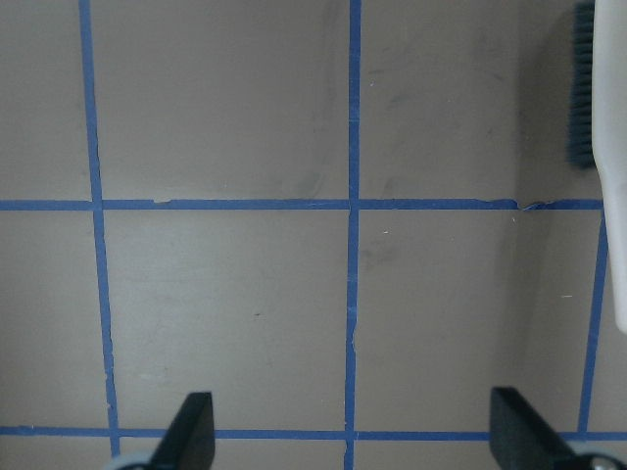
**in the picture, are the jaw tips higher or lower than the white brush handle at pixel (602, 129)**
Lower.

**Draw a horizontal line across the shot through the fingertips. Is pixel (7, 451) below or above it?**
Below.

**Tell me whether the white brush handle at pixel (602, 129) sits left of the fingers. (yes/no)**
No

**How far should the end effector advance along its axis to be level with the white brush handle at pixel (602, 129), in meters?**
About 0.216m.

